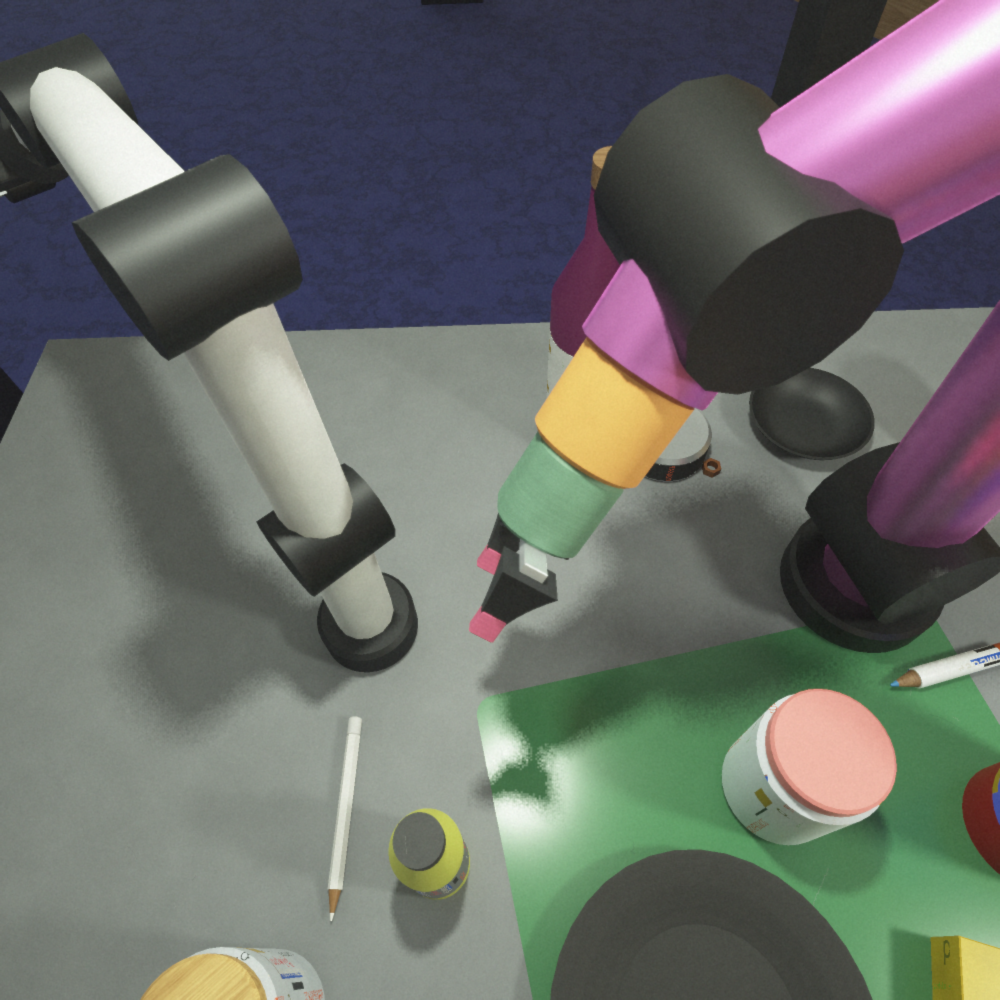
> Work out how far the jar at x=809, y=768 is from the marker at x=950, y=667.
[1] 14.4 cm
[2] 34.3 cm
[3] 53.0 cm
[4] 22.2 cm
[4]
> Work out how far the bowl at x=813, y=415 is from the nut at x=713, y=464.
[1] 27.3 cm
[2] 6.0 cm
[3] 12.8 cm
[3]
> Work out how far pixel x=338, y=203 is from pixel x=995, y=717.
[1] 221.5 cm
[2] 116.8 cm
[1]
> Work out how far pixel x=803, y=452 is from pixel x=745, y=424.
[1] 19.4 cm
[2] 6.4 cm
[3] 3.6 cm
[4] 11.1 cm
[2]
